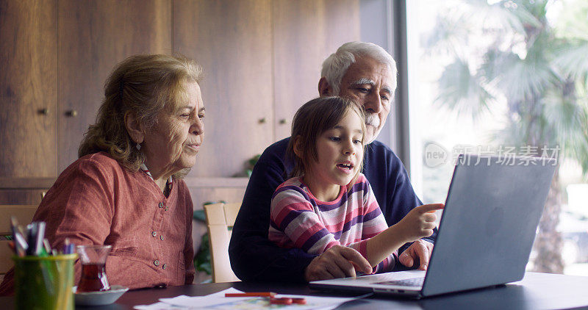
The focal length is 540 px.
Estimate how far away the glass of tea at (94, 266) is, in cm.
84.4
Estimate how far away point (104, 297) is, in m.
0.827
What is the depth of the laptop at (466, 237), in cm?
86.9
